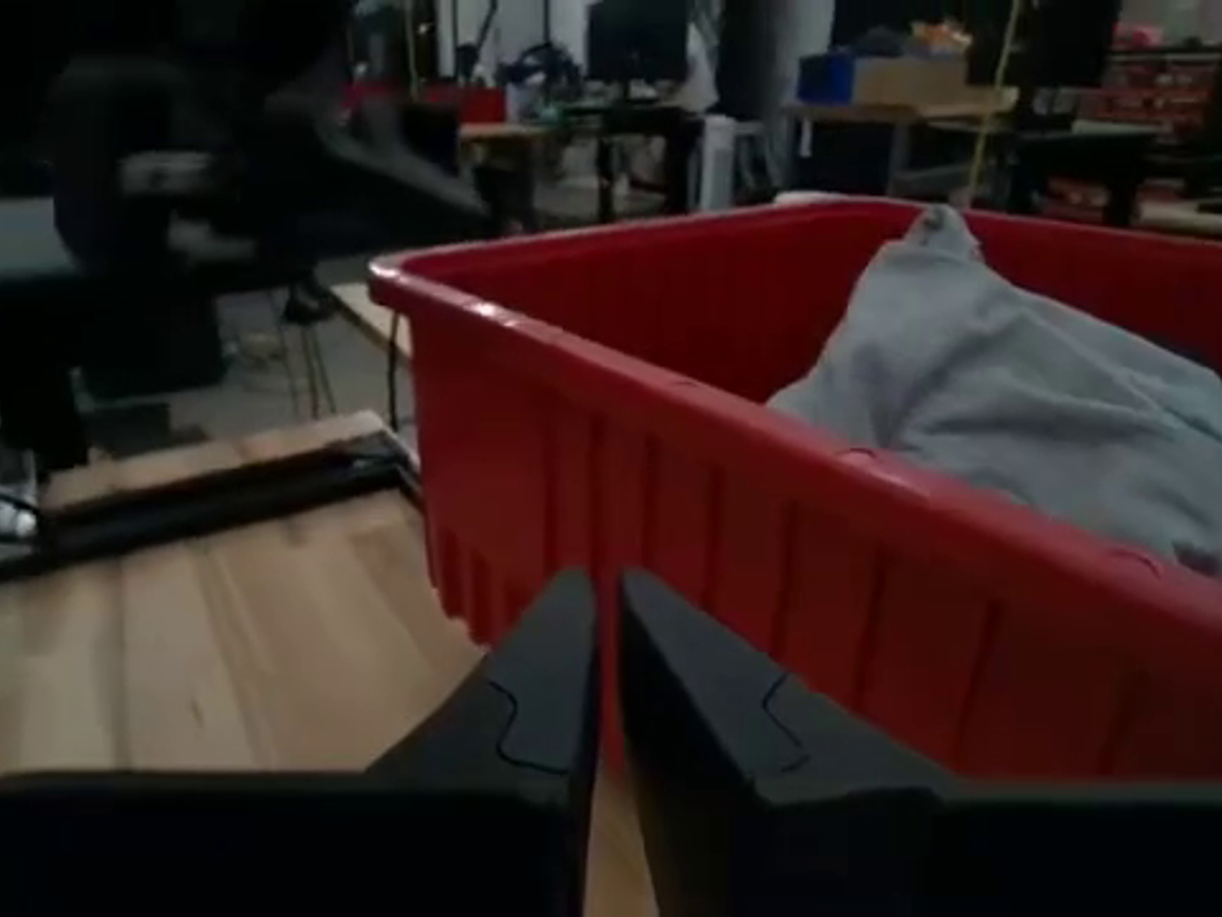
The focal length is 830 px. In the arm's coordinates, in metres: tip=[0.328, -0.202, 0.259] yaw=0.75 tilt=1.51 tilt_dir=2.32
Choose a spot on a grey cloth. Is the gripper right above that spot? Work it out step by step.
Grey cloth: at (976, 380)
Where the gripper would land: below the picture
Error right in the picture ≈ 0.140 m
Error up in the picture ≈ 0.168 m
Picture right, in the arm's axes = (cos(yaw), sin(yaw)) = (cos(0.75), sin(0.75)) = (0.732, 0.682)
Picture up, in the arm's axes = (-sin(yaw), cos(yaw)) = (-0.682, 0.732)
Move = error right · picture right + error up · picture up = 0.140 · (0.732, 0.682) + 0.168 · (-0.682, 0.732) = (-0.012, 0.218) m
New position = tip + move = (0.328, -0.202) + (-0.012, 0.218) = (0.316, 0.016) m
Distance to move = √((-0.012)² + 0.218²) = 0.218 m
Lined up (within 0.02 m)? 0.218 ≥ 0.02, so no
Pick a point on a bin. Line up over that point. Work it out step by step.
Bin: at (1050, 658)
Where the gripper would land: below the picture
Error right in the picture ≈ 0.113 m
Error up in the picture ≈ 0.064 m
Picture right, in the arm's axes = (cos(yaw), sin(yaw)) = (cos(0.75), sin(0.75)) = (0.732, 0.682)
Picture up, in the arm's axes = (-sin(yaw), cos(yaw)) = (-0.682, 0.732)
Move = error right · picture right + error up · picture up = 0.113 · (0.732, 0.682) + 0.064 · (-0.682, 0.732) = (0.039, 0.124) m
New position = tip + move = (0.328, -0.202) + (0.039, 0.124) = (0.367, -0.078) m
Distance to move = √(0.039² + 0.124²) = 0.130 m
Lined up already (within 0.02 m)? 0.130 ≥ 0.02, so no
